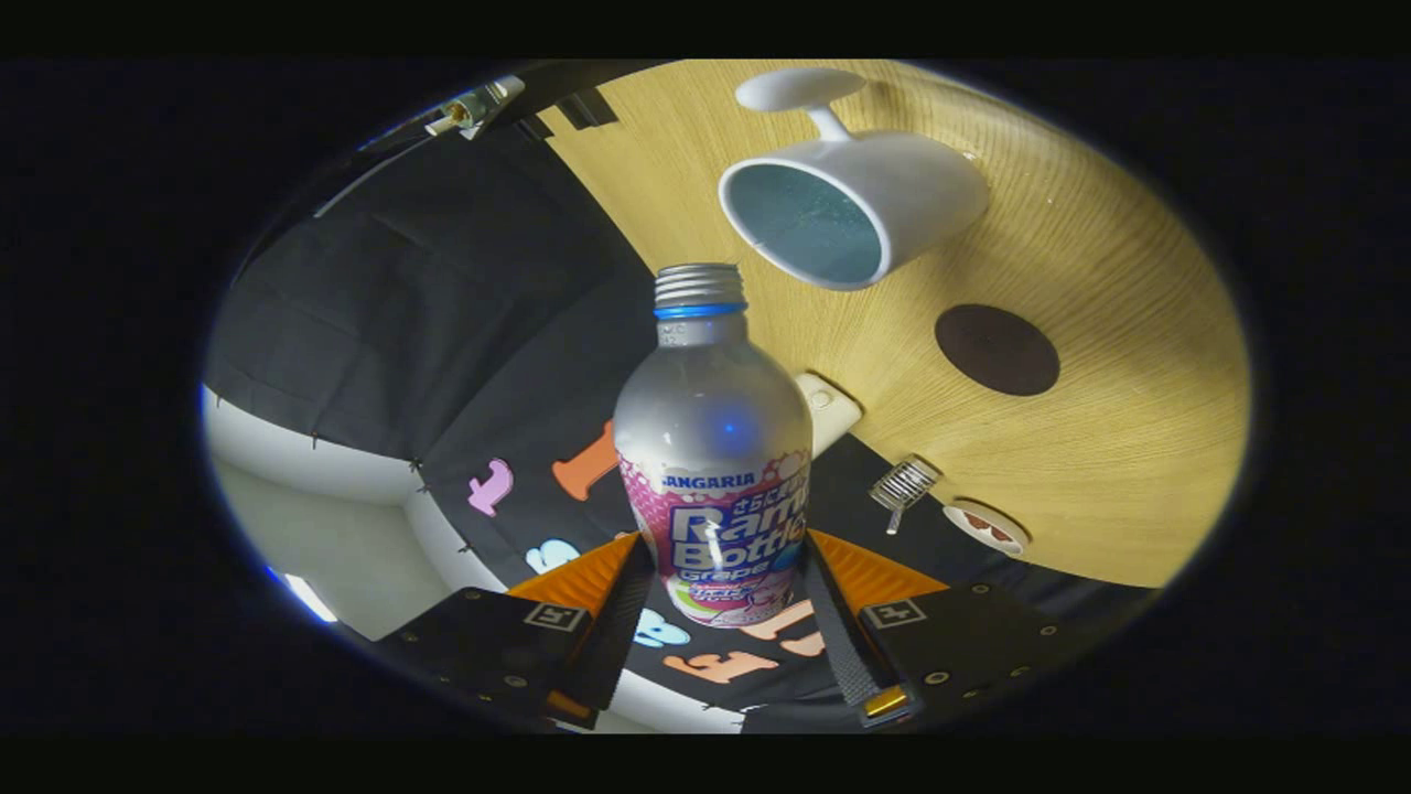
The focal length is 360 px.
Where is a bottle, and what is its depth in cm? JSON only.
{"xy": [712, 422], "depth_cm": 8.9}
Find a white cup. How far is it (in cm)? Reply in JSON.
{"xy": [894, 191], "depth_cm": 7.0}
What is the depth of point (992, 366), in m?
0.159
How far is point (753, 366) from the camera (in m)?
0.097
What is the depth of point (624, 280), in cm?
66.2
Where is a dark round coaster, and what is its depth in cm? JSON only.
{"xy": [997, 349], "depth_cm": 14.6}
